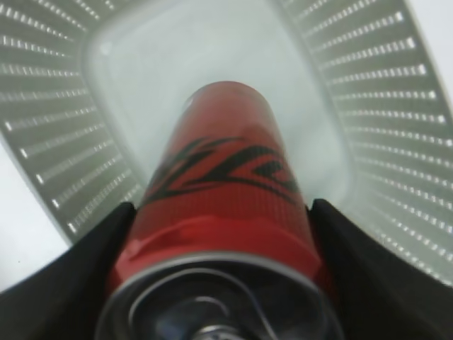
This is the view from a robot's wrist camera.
Query: Estimate the distance from the camera to the cola can at 222,177. Report lengths in inches. Digits only.
Result: 3.4
Query: Up or down in my own frame, to aim at the cola can at 222,177?
Result: up
